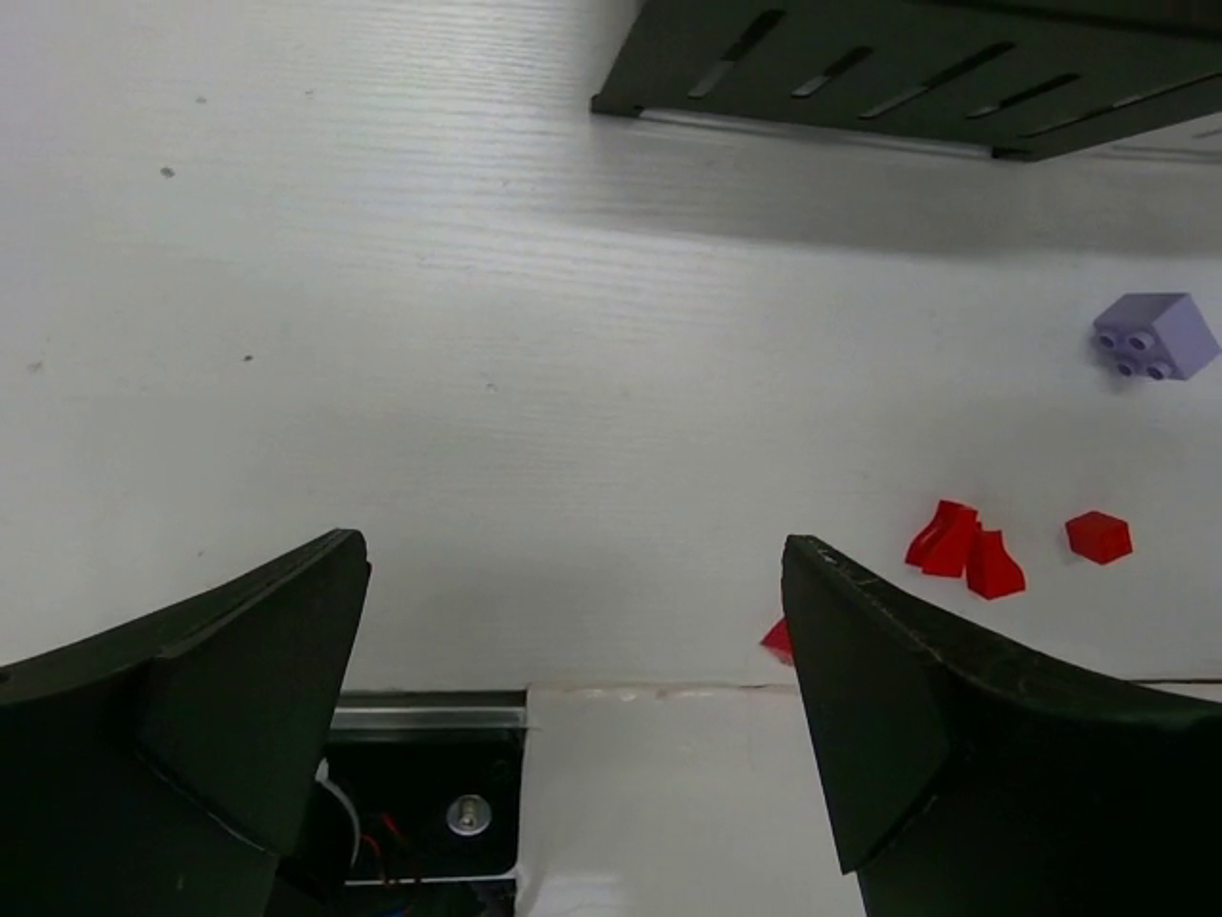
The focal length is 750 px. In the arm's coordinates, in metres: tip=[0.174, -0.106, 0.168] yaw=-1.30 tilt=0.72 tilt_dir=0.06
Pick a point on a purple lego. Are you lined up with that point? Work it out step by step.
Purple lego: at (1156, 335)
Spot straight below the gripper: (518, 433)
Offset right in the picture ~ 0.258 m
Offset up in the picture ~ 0.038 m
Picture right, in the arm's axes = (cos(yaw), sin(yaw)) = (cos(-1.30), sin(-1.30)) = (0.267, -0.964)
Picture up, in the arm's axes = (-sin(yaw), cos(yaw)) = (0.964, 0.267)
Move = offset right * picture right + offset up * picture up = 0.258 * (0.267, -0.964) + 0.038 * (0.964, 0.267) = (0.106, -0.239) m
New position = tip + move = (0.174, -0.106) + (0.106, -0.239) = (0.280, -0.345) m
Distance to move = sqrt(0.106**2 + (-0.239)**2) = 0.261 m
Lined up (within 0.02 m)? 0.261 >= 0.02, so no
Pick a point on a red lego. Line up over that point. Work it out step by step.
Red lego: at (1100, 535)
Spot straight below the gripper: (518, 433)
Offset right in the picture ~ 0.256 m
Offset up in the picture ~ -0.050 m
Picture right, in the arm's axes = (cos(yaw), sin(yaw)) = (cos(-1.30), sin(-1.30)) = (0.267, -0.964)
Picture up, in the arm's axes = (-sin(yaw), cos(yaw)) = (0.964, 0.267)
Move = offset right * picture right + offset up * picture up = 0.256 * (0.267, -0.964) + (-0.050) * (0.964, 0.267) = (0.020, -0.260) m
New position = tip + move = (0.174, -0.106) + (0.020, -0.260) = (0.194, -0.366) m
Distance to move = sqrt(0.020**2 + (-0.260)**2) = 0.261 m
Lined up to begin with (within 0.02 m)? 0.261 >= 0.02, so no
